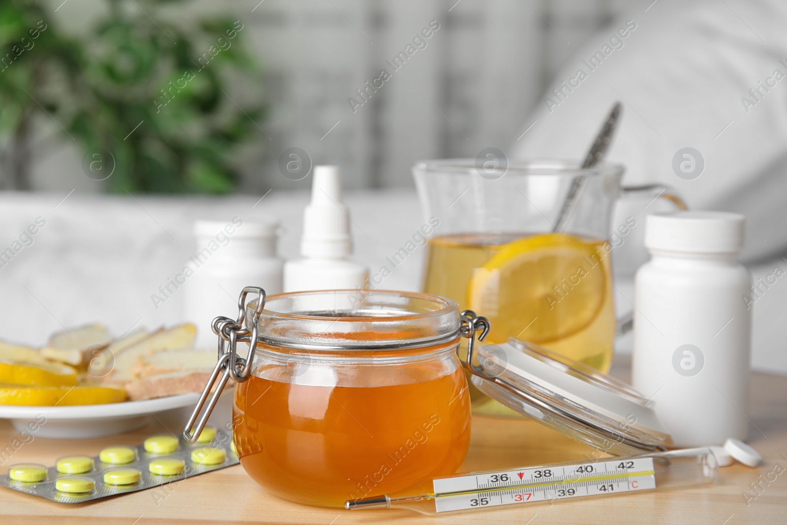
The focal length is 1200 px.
viewer distance to the white medicine bottle near (693, 326) - 17.3 in
viewer distance to the glass jar of honey - 14.4 in
viewer distance to the metal wire bail clasp near (227, 359) - 15.1 in
